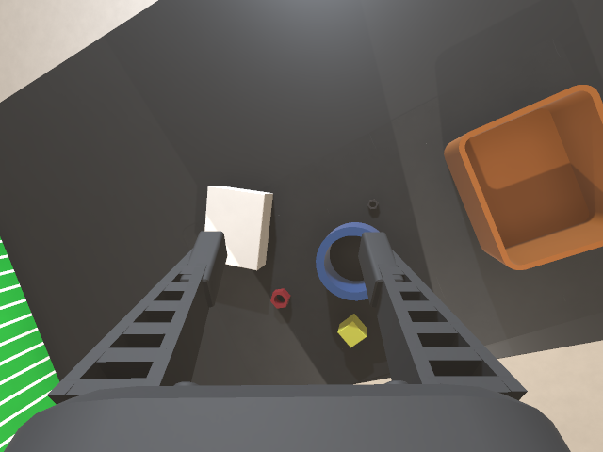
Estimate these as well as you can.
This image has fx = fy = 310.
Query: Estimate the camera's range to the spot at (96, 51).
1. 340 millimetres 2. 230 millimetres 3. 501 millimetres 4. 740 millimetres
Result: 3.
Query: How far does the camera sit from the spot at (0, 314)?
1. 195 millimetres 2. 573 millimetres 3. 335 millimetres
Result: 2.
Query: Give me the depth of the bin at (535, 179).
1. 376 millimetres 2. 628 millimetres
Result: 1.
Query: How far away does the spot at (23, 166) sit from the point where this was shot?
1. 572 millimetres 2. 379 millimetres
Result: 1.
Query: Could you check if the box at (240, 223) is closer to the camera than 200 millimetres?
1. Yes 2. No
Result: 2.
